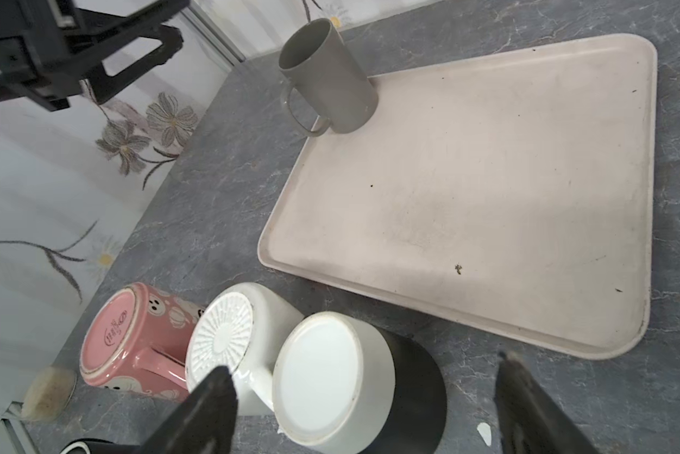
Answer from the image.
The correct sideways move for the gripper to line up with the beige tray at (473, 210) is to the right.
Horizontal move in the image needed to bring the white mug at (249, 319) to the beige tray at (473, 210): right.
In image terms, the vertical direction the white mug must move to reach the beige tray at (473, 210) is up.
